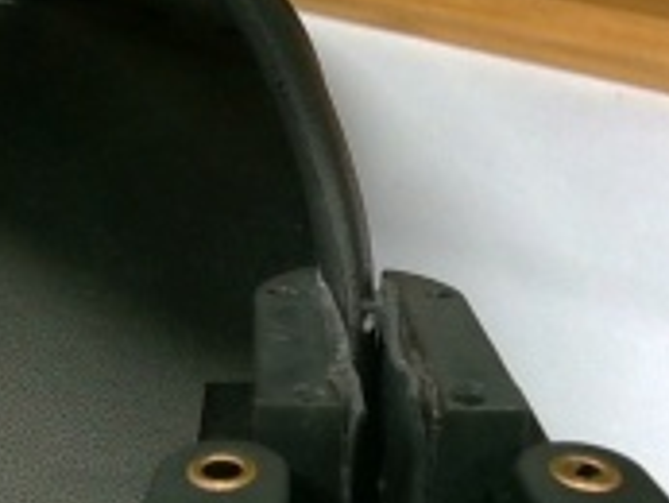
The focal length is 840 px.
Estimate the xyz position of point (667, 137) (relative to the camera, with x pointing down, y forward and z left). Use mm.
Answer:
(-29, 219, -83)

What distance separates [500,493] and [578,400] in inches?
3.85

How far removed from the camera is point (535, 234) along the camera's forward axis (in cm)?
19.6

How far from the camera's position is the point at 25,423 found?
12.6cm

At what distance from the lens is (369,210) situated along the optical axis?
202mm

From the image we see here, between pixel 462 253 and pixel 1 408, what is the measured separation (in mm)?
105

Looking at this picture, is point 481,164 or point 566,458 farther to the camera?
point 481,164

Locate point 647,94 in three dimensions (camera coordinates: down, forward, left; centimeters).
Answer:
(-4.2, 23.2, -8.3)

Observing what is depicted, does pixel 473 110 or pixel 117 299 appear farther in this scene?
pixel 473 110

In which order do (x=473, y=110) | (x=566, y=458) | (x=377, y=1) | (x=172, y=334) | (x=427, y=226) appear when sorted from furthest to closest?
(x=377, y=1), (x=473, y=110), (x=427, y=226), (x=172, y=334), (x=566, y=458)

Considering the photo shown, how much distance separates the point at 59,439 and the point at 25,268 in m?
0.041

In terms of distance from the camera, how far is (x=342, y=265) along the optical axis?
0.105 m

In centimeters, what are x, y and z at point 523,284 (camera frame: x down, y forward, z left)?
(0.7, 18.5, -4.1)

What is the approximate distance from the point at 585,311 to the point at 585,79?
84mm

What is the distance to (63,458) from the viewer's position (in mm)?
122

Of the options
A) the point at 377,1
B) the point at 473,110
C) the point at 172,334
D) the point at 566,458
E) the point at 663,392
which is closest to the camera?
the point at 566,458

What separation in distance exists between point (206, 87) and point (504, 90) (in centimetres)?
9.6

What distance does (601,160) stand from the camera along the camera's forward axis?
0.700ft

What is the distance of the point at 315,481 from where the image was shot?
76 mm

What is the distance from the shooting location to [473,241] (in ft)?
0.637

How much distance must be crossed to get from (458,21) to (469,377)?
186mm

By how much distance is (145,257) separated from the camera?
15.2 centimetres

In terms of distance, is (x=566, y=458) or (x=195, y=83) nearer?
(x=566, y=458)
